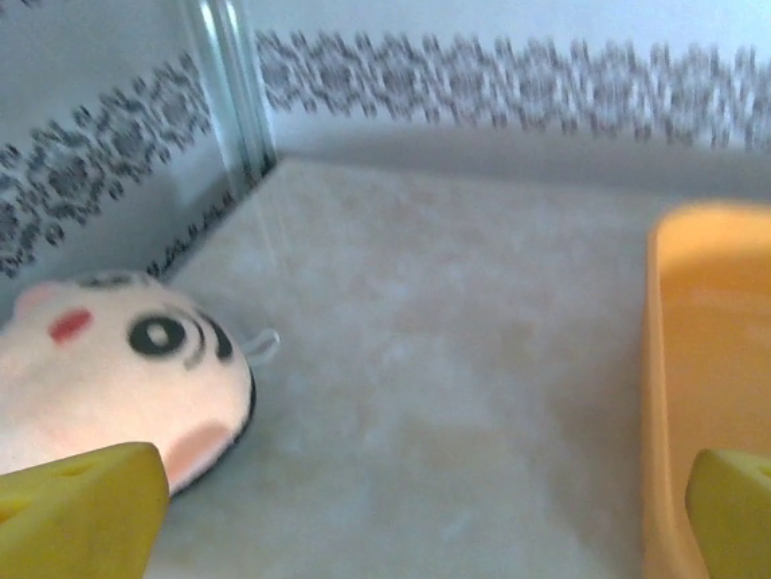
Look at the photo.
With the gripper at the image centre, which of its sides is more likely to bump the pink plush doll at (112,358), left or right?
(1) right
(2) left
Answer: 2
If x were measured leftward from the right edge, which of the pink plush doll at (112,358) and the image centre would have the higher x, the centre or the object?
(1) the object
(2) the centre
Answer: 1
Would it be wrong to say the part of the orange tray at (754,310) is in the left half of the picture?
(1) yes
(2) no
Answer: 1
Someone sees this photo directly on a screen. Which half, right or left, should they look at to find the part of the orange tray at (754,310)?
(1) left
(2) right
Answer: 2
